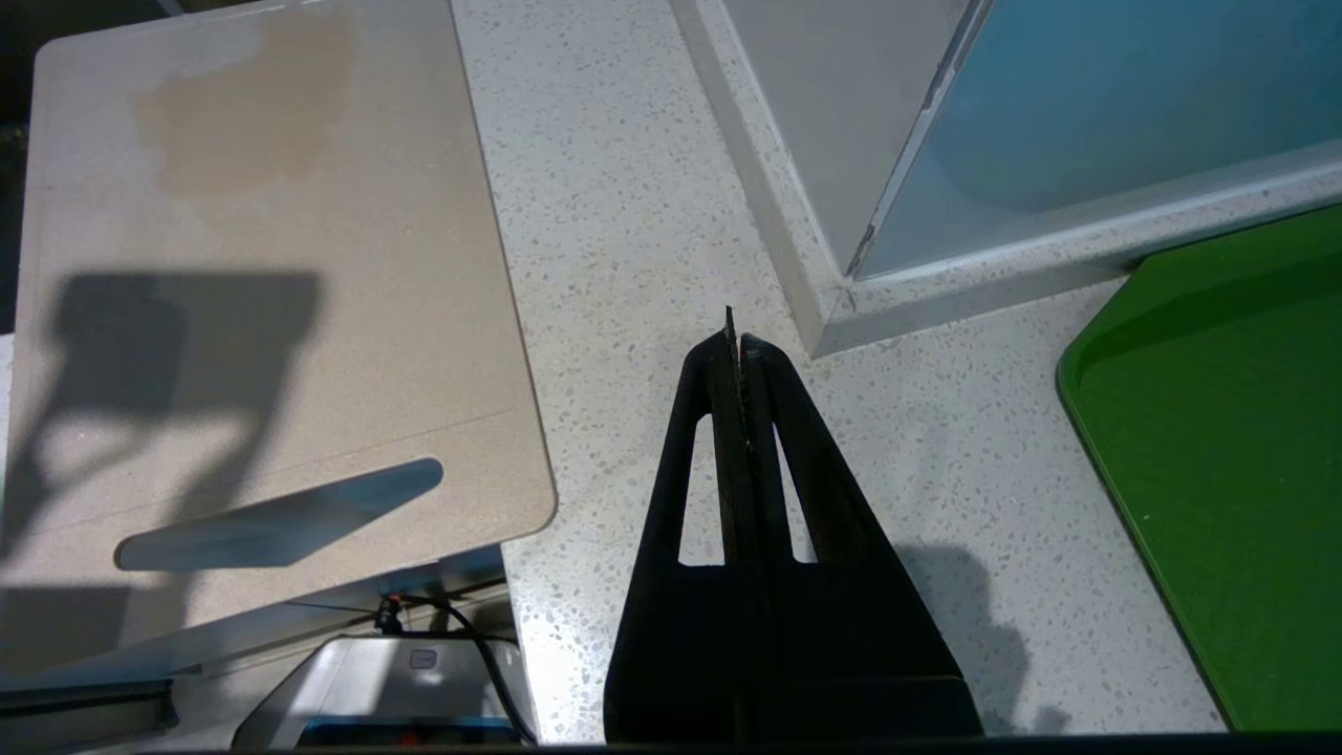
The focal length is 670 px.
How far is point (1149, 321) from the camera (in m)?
0.34
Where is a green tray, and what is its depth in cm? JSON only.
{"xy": [1199, 370], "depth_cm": 32.7}
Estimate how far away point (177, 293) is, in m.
0.33
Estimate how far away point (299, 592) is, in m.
0.29
